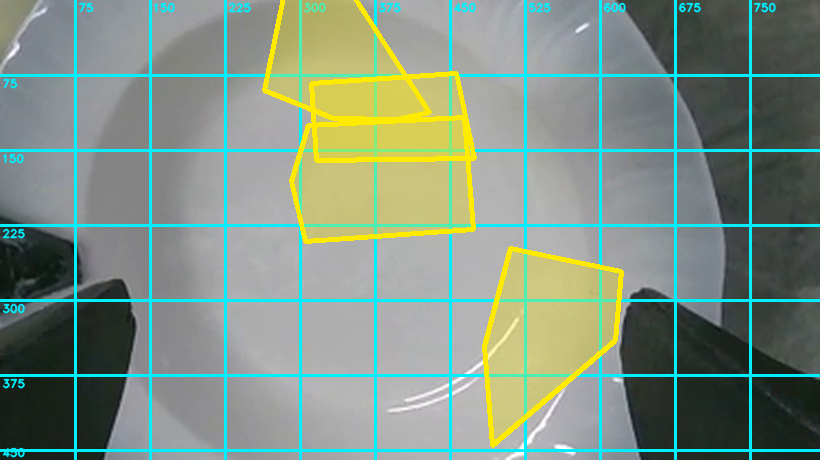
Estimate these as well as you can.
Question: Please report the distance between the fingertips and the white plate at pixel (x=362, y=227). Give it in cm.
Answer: Roughly 11.5 cm.

